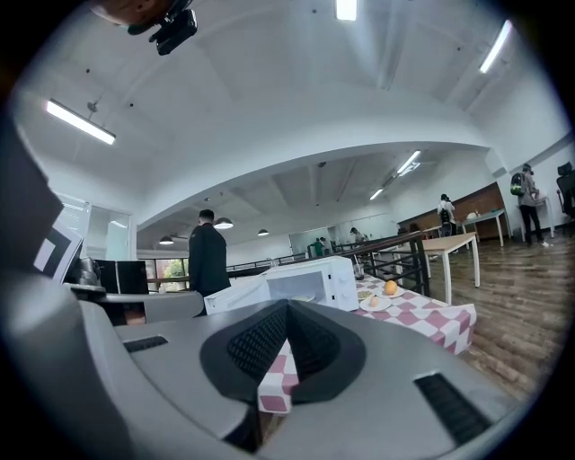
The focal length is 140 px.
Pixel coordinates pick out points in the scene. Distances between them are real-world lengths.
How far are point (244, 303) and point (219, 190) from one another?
176.9 centimetres

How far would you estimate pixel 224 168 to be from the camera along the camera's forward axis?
1650 mm

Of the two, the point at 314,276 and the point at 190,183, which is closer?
the point at 314,276

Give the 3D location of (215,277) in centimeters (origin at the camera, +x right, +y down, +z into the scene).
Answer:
(-63.1, 42.6, 106.4)

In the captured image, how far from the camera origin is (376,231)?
14.070 feet

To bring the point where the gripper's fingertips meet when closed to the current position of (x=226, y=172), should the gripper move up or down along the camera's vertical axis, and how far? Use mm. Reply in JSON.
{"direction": "up", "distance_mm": 788}

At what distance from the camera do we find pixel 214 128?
1732mm

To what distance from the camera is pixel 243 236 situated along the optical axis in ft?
16.101

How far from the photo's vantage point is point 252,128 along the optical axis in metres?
1.653

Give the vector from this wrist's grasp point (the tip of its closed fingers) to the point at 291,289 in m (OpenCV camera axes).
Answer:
(0.029, 0.283, 0.597)

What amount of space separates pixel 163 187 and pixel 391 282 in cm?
315.6

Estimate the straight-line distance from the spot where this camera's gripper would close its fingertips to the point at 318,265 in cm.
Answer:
54.4

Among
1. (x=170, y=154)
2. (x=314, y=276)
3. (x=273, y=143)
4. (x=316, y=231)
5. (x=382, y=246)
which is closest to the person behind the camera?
(x=314, y=276)

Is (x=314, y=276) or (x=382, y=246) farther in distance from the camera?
(x=382, y=246)

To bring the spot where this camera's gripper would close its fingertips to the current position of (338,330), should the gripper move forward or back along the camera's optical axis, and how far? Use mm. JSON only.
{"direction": "back", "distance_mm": 49}

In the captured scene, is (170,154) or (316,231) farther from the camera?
(316,231)

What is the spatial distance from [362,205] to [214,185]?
470.1 centimetres

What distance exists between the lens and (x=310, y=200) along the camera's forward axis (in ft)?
15.499

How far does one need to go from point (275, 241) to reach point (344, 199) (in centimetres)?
291.5

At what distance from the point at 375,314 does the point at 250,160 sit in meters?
1.883

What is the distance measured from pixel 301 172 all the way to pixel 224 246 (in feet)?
9.277

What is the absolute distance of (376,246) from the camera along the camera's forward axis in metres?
1.226

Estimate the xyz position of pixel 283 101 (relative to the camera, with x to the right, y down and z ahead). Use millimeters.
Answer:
(-62, -1932, 1621)

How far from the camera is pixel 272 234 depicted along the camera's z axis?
15.686 ft

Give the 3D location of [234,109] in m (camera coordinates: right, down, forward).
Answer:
(-0.849, -1.930, 1.687)

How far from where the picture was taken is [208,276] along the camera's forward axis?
103.4cm

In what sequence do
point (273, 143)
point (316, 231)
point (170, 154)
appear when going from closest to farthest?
point (273, 143) < point (170, 154) < point (316, 231)
